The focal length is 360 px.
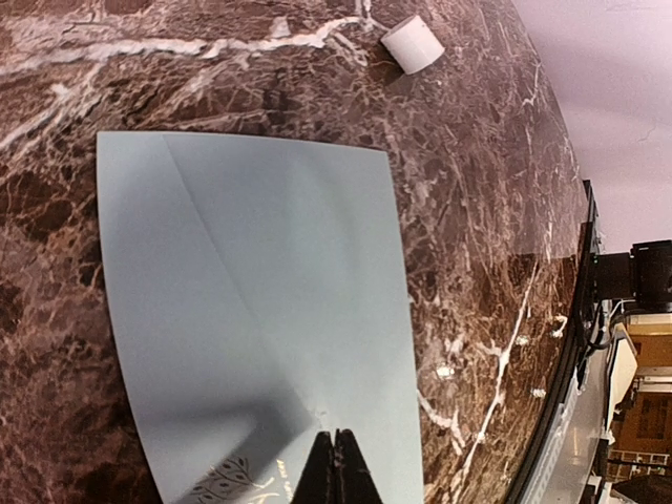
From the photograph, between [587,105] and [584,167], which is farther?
[584,167]

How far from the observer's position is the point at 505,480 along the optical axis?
21.9cm

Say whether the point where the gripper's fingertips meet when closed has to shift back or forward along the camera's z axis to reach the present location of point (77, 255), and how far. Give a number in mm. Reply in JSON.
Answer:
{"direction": "back", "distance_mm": 18}

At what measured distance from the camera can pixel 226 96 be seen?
0.104 metres

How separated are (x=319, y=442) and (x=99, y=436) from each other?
5.8 cm

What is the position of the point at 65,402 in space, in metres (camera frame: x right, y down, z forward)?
(-0.065, 0.037, 0.068)

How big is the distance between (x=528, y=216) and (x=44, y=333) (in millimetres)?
305

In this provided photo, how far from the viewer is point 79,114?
0.075 metres

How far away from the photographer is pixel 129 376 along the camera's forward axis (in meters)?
0.080

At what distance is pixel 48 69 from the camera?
69mm

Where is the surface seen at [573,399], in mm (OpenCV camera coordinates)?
(300, 178, 343)

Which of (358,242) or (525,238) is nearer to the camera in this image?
(358,242)

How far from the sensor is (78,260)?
0.075 m

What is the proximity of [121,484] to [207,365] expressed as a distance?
0.144ft

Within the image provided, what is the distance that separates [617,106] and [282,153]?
0.588 m

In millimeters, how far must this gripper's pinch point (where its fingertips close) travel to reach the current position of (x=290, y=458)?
26

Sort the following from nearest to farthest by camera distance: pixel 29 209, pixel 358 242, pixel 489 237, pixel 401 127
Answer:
pixel 29 209 → pixel 358 242 → pixel 401 127 → pixel 489 237

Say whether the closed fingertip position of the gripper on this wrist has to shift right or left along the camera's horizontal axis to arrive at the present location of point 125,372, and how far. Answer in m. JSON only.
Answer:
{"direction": "left", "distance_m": 0.054}

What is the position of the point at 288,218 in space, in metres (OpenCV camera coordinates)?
(-0.013, -0.011, 0.115)

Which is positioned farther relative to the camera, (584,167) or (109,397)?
(584,167)

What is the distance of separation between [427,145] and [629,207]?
599mm

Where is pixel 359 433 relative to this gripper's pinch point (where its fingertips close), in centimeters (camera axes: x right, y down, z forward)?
(1.0, 1.5, 3.5)

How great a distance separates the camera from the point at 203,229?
0.318 feet

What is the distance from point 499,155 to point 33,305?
0.267 metres

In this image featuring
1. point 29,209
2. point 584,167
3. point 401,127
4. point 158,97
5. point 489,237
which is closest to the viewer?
point 29,209

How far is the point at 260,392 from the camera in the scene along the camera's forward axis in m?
0.104

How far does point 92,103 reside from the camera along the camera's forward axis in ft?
0.255
